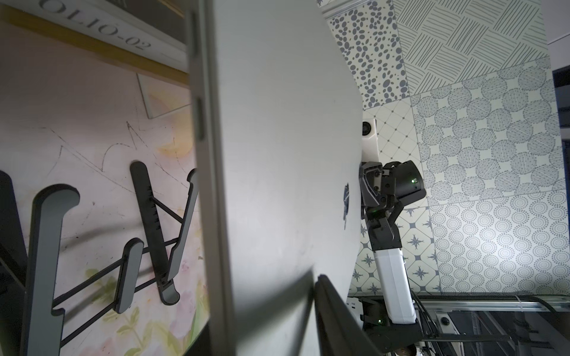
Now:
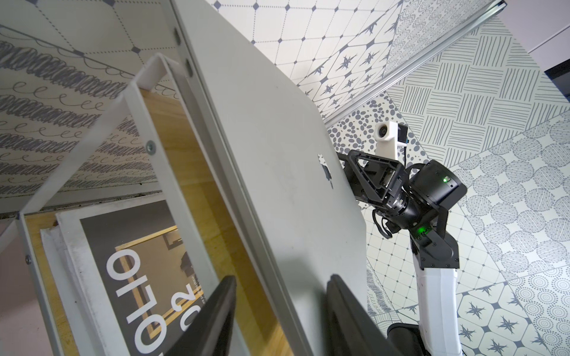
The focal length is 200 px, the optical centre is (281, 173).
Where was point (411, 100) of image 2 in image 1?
[412, 11]
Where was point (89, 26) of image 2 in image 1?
out of view
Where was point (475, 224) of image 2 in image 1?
[423, 152]
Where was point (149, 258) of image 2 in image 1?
out of view
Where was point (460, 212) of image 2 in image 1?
[415, 139]
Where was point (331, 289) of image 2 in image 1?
on the gripper
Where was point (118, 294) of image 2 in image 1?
out of view
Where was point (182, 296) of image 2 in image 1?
out of view
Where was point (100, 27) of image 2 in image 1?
out of view
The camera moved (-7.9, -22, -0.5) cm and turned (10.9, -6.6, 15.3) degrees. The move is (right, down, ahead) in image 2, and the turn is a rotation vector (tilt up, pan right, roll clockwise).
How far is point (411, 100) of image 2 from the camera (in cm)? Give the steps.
Match in image 1: (412, 11)
Lens distortion: small, but non-square pixels can throw off triangulation
Depth by eye: about 66.2 cm
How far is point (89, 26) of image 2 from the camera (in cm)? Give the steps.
Match in image 1: out of view, so can't triangulate
Depth by eye: about 16.4 cm
